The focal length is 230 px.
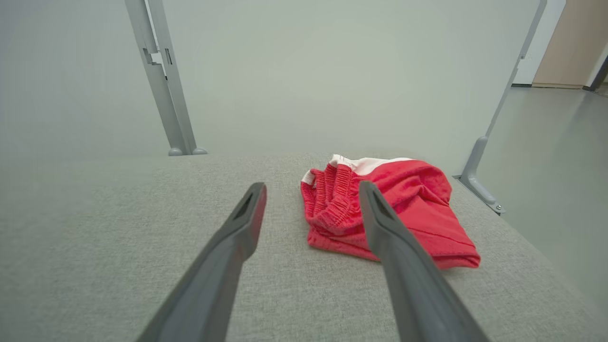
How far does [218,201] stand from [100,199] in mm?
143

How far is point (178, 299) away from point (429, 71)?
29.80 inches

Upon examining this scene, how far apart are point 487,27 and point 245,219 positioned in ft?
2.68

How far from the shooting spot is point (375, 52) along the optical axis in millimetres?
598

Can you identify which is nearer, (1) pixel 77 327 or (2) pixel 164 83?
(1) pixel 77 327

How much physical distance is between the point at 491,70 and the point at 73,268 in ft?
3.10

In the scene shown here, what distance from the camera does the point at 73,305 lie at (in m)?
0.17

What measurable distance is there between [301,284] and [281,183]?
0.15m

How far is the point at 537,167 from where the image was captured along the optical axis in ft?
4.47

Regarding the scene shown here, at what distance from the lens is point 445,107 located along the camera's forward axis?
2.301 feet

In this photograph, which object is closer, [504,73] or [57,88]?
[57,88]

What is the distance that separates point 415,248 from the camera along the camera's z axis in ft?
0.24

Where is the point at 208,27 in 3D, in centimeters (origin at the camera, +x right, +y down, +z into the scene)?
(-21.9, -32.5, 52.8)

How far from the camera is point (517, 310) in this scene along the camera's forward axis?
0.577 ft

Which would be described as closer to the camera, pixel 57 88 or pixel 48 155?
pixel 57 88

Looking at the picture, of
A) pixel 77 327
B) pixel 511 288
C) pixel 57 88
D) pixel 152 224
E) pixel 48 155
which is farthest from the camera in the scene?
pixel 48 155

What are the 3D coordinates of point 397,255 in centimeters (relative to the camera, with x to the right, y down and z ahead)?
(2.9, 2.7, 7.3)

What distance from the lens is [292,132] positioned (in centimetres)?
68.3

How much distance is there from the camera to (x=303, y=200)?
261 millimetres

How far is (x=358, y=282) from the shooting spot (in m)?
0.19

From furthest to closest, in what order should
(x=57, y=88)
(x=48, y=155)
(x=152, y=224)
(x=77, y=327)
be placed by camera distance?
(x=48, y=155)
(x=57, y=88)
(x=152, y=224)
(x=77, y=327)

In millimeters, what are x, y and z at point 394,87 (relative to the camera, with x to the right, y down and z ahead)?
(252, -230, 652)
